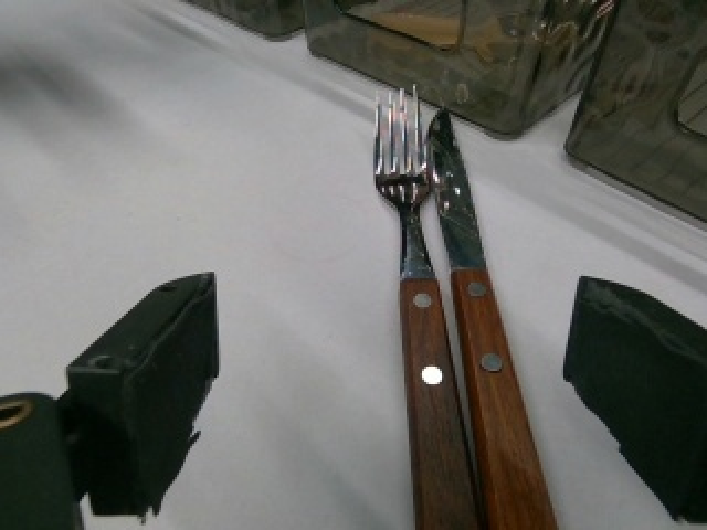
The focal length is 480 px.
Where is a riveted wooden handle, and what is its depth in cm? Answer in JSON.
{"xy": [442, 475], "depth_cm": 11.7}
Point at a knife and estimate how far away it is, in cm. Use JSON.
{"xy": [515, 497], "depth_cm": 11.2}
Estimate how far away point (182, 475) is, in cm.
13.0
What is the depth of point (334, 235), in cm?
18.7
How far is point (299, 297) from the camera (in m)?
0.169
